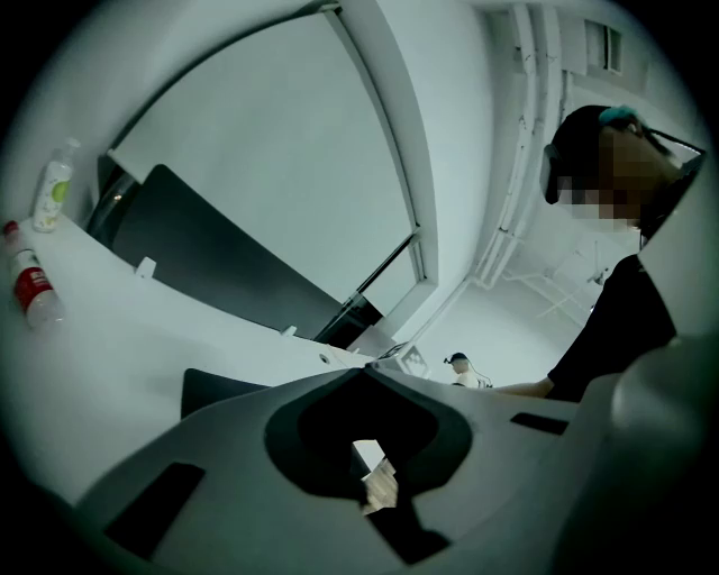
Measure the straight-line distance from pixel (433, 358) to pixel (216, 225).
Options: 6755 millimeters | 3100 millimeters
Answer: 3100 millimeters
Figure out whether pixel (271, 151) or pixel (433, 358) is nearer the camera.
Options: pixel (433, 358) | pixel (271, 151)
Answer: pixel (271, 151)
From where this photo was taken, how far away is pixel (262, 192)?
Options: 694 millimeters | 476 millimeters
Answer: 476 millimeters
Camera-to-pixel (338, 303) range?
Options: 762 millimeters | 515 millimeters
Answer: 762 millimeters
